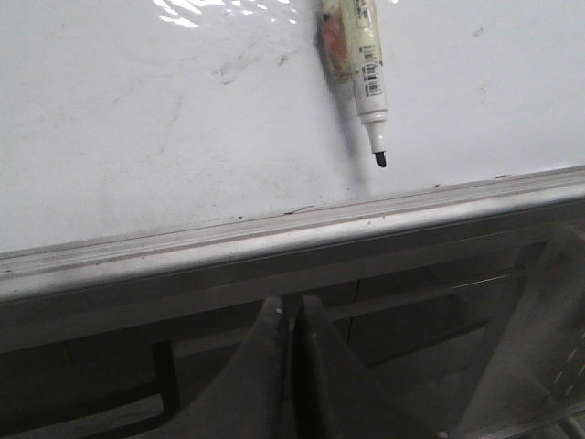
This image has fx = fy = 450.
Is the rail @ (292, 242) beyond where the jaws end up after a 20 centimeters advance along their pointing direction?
nope
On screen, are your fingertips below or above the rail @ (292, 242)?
below
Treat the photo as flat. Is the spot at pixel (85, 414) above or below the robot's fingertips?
below
